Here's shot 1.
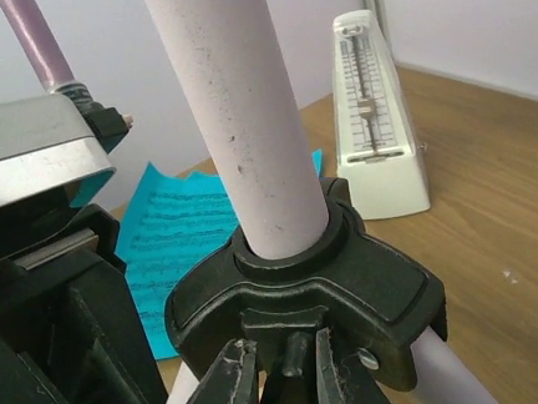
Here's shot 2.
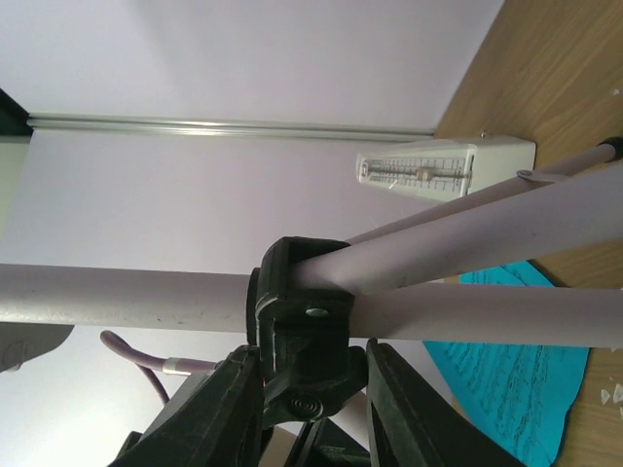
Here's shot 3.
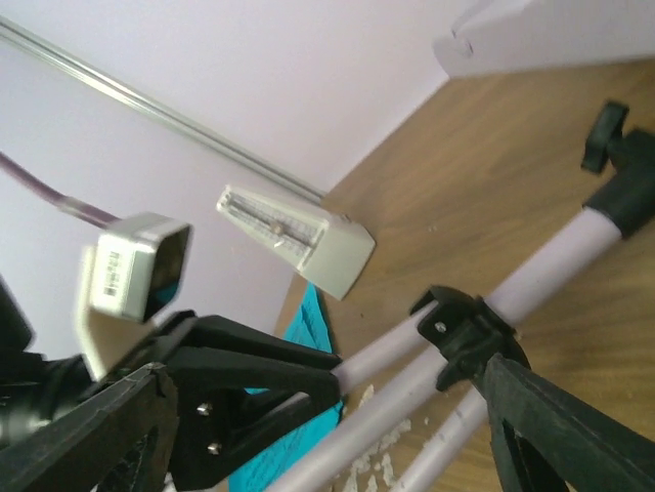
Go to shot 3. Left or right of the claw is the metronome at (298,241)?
Left for the metronome at (298,241).
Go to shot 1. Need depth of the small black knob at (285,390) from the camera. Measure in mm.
The depth is 87 millimetres.
